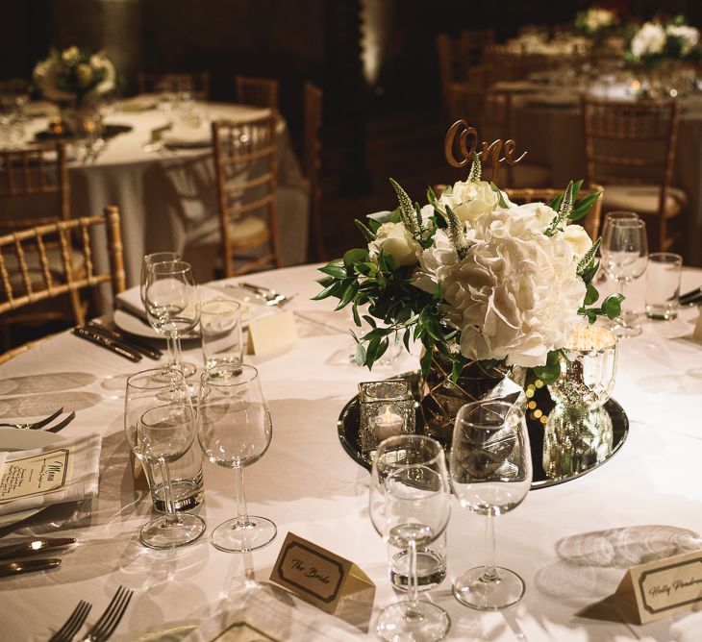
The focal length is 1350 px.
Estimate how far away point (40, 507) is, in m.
1.451
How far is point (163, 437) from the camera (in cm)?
141.9
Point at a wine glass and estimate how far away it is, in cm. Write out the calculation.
Location: (489, 490)
Edge pixels: (488, 609), (489, 400)
Size in pixels = √((489 - 488)² + (609 - 400)²) = 209 px
Real size ≈ 20.1 cm
Distance from the camera = focal length · real size / size in pixels = 1350 · 20.1 / 209 = 129.8 cm
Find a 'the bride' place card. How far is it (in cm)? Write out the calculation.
Location: (324, 580)
Edge pixels: (280, 553), (371, 608)
Size in pixels = √((371 - 280)² + (608 - 553)²) = 106 px
Real size ≈ 10.5 cm
Distance from the camera = focal length · real size / size in pixels = 1350 · 10.5 / 106 = 133.7 cm
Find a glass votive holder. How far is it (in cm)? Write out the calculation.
Location: (385, 411)
Edge pixels: (365, 455), (398, 379)
Size in pixels = √((398 - 365)² + (455 - 379)²) = 83 px
Real size ≈ 9.5 cm
Distance from the camera = focal length · real size / size in pixels = 1350 · 9.5 / 83 = 154.5 cm
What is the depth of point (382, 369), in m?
1.778
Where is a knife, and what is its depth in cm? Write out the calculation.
Location: (125, 340)
Edge pixels: (87, 323), (162, 356)
Size in pixels = √((162 - 87)² + (356 - 323)²) = 82 px
Real size ≈ 11.5 cm
Distance from the camera = focal length · real size / size in pixels = 1350 · 11.5 / 82 = 189.3 cm
